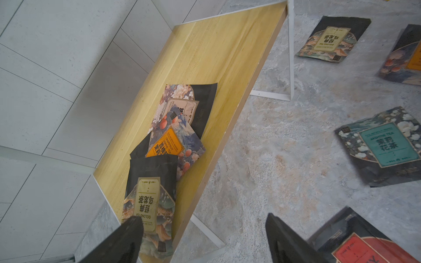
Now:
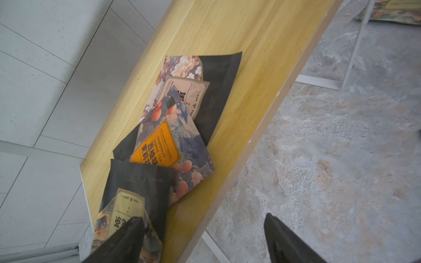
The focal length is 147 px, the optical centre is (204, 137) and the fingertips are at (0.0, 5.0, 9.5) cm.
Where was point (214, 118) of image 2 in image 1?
[204, 122]
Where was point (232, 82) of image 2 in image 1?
[212, 100]
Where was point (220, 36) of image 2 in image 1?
[203, 72]
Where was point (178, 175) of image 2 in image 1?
[182, 159]
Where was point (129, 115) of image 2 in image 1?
[138, 128]
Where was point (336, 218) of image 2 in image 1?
[289, 195]
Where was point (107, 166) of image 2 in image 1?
[125, 167]
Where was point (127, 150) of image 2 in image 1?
[142, 151]
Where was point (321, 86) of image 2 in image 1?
[277, 102]
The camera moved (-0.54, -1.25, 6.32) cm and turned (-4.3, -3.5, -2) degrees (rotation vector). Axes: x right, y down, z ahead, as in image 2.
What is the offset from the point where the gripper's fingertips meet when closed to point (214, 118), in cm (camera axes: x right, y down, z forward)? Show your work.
Same point in image 1: (204, 122)
Lens distortion: small
Corrected for the turn = (204, 122) rotated by (4.3, 3.5, 2) degrees = (214, 111)
Parallax in y = 111 - 118 = -7 px, too small to triangulate
Depth ≈ 8.9 cm
Right of the camera = (x - centre x) * depth / focal length = (214 - 204) * 8.9 / 147 = 0.6 cm
Down from the camera = (y - centre y) * depth / focal length = (118 - 137) * 8.9 / 147 = -1.2 cm
Offset = (right, down, depth) - fingertips = (0.6, -1.2, 8.9) - (0.0, 5.0, 9.5) = (0.6, -6.2, -0.6) cm
Between the fingers? no
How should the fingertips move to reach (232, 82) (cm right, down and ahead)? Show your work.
Same point in image 1: (212, 100)
Lens distortion: small
Corrected for the turn = (212, 100) rotated by (4.3, 3.5, 2) degrees = (223, 88)
Parallax in x = 223 - 232 = -9 px, too small to triangulate
Depth ≈ 9.5 cm
Right of the camera ≈ 1.8 cm
Down from the camera ≈ -3.3 cm
Offset = (right, down, depth) - fingertips = (1.8, -3.3, 9.5) - (0.0, 5.0, 9.5) = (1.8, -8.3, 0.0) cm
Between the fingers? no
